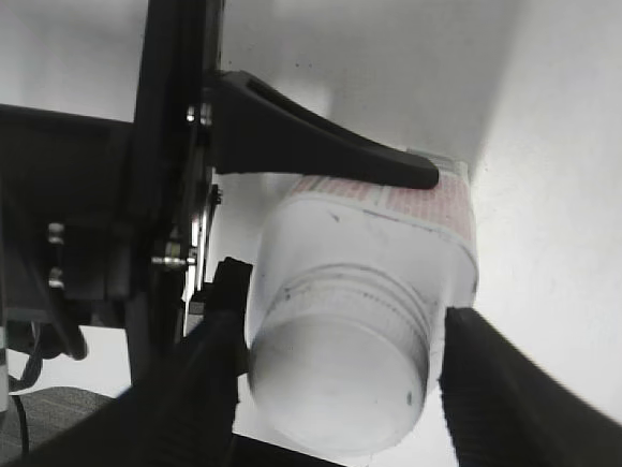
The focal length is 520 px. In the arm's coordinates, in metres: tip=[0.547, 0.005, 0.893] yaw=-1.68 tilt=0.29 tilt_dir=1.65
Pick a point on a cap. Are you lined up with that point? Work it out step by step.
Cap: at (338, 376)
Going straight down, the gripper lands at: (340, 348)
Error right in the picture ≈ 0.004 m
Error up in the picture ≈ 0.007 m, after correcting for the viewing angle (in raw pixels, the point is below the landing spot)
Picture right, in the arm's axes = (cos(yaw), sin(yaw)) = (cos(-1.68), sin(-1.68)) = (-0.109, -0.994)
Picture up, in the arm's axes = (-sin(yaw), cos(yaw)) = (0.994, -0.109)
Move = error right * picture right + error up * picture up = 0.004 * (-0.109, -0.994) + 0.007 * (0.994, -0.109) = (0.007, -0.005) m
Target = tip + move = (0.547, 0.005) + (0.007, -0.005) = (0.554, 0.000) m
Length of the move = sqrt(0.007^2 + (-0.005)^2) = 0.009 m
Lined up (within 0.02 m)? 0.009 < 0.02, so yes
